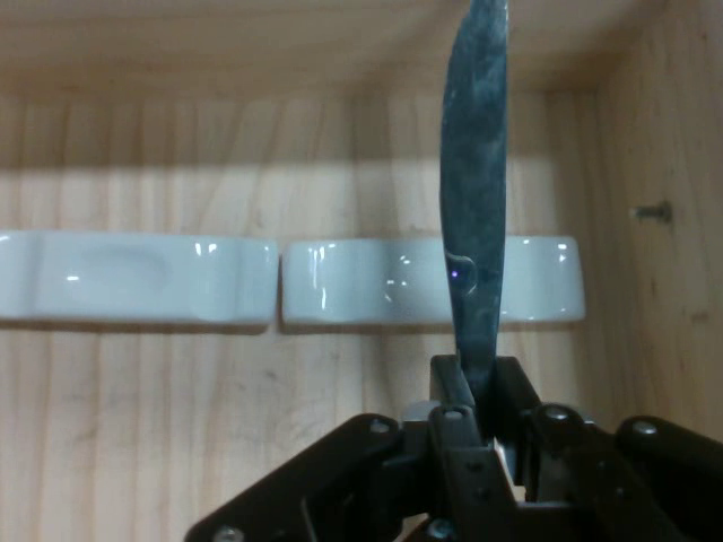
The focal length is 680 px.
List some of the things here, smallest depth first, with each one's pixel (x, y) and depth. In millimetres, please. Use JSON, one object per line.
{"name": "metal screw", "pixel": [481, 494], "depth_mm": 105}
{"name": "metal screw", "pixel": [643, 427], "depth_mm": 133}
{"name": "metal screw", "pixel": [376, 426], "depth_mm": 134}
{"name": "metal screw", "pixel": [555, 412], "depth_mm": 140}
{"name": "metal screw", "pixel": [662, 212], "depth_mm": 237}
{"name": "white ceramic chopstick rest", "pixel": [45, 276], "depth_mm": 256}
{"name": "white ceramic chopstick rest", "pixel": [354, 281], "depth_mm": 258}

